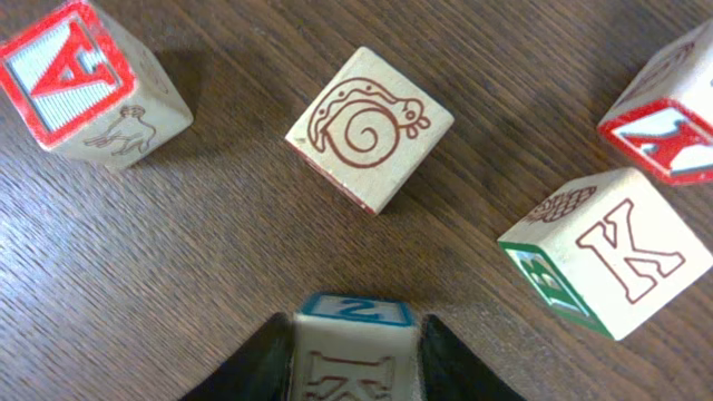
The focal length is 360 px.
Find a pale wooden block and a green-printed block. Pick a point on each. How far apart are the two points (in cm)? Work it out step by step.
Pale wooden block: pixel (358, 332), depth ≈ 8.8 cm
Green-printed block: pixel (528, 256), depth ≈ 10.0 cm
Offset across the image ≈ 5.0 cm
Depth offset = 10.0 - 8.8 = 1.2 cm
Distance = √(offset across the image² + depth offset²) = √(5.0² + 1.2²) = 5.1 cm
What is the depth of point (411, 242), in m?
0.119
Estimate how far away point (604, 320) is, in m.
0.086
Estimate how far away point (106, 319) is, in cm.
11.9
